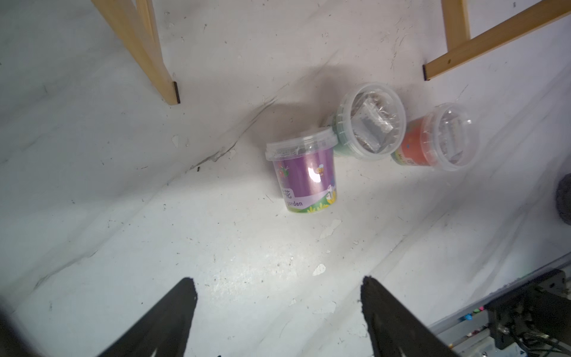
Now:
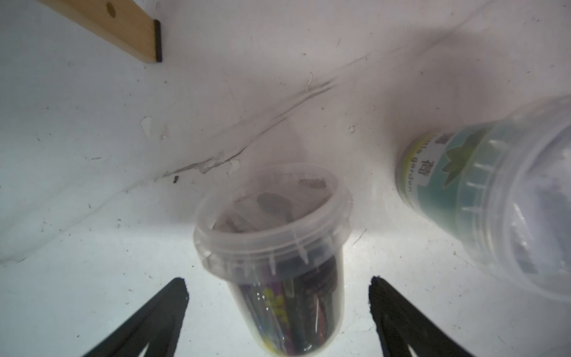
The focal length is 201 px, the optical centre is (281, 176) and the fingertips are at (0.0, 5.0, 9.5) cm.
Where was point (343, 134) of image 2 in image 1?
[287, 123]
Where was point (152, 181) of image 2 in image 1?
[184, 173]
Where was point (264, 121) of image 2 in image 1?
[244, 125]
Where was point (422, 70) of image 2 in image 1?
[316, 86]
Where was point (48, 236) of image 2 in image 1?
[113, 230]
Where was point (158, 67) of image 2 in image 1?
[178, 106]
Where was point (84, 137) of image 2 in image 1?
[135, 155]
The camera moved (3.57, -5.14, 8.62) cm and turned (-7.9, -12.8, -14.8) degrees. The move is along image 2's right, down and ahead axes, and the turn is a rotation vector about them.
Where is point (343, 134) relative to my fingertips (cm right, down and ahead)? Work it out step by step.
In image 1: (287, 123)
Lens distortion: small, but non-square pixels can throw off triangulation
Estimated depth ~ 12.2 cm
Right of the camera ~ 3.8 cm
Down from the camera ~ -2.3 cm
From the fingertips = (right, down, depth) - fingertips = (3.8, -2.3, 12.2) - (0.0, 5.0, 9.5) = (3.8, -7.3, 2.7) cm
Would the fingertips close on that exact spot? no
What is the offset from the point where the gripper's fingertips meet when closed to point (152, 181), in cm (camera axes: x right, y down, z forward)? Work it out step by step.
In image 1: (184, 173)
Lens distortion: small
Without the rotation = (184, 173) rotated by (7.9, 12.8, 14.8) degrees = (240, 129)
Disparity in x = 240 - 152 = 88 px
Pixels from centre = 240 - 281 = -41 px
Depth = (focal length * move right - pixels from centre * move ahead) / disparity = (201 * 3.57 - (-41) * 8.62) / 88 = (717.57 - (-353.42)) / 88 = 1070.99 / 88 = 12.2 cm
Right of the camera = (x - centre x) * depth / focal length = (152 - 281) * 12.2 / 201 = -7.8 cm
Down from the camera = (y - centre y) * depth / focal length = (181 - 176) * 12.2 / 201 = 0.3 cm
From the fingertips = (right, down, depth) - fingertips = (-7.8, 0.3, 12.2) - (0.0, 5.0, 9.5) = (-7.8, -4.7, 2.7) cm
Would the fingertips close on that exact spot? no
